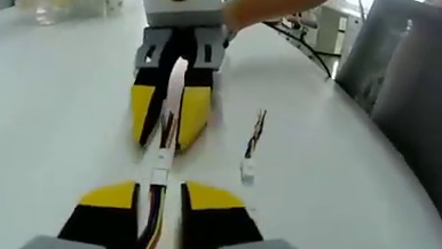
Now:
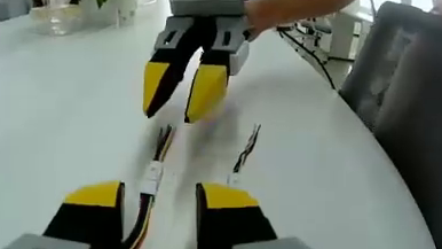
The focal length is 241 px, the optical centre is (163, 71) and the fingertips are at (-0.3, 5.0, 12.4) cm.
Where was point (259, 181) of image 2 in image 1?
[268, 170]
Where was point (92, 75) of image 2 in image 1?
[81, 64]
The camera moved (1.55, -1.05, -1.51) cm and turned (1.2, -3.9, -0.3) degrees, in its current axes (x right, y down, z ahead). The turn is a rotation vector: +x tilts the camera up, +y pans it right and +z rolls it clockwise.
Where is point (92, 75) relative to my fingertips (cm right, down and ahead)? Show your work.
Match in image 1: (81, 64)
Lens distortion: small
Without the rotation = (81, 64) rotated by (-1.2, 3.9, 0.3) degrees = (99, 69)
Shift in x = 99 − 92 = 7 px, too small to triangulate
Estimated depth ≈ 36.3 cm
Right of the camera ≈ -11.1 cm
Down from the camera ≈ 0.6 cm
Offset = (right, down, depth) − fingertips = (-11.1, 0.6, 36.3) − (-0.3, 5.0, 12.4) = (-10.8, -4.4, 23.9) cm
Between the fingers? no
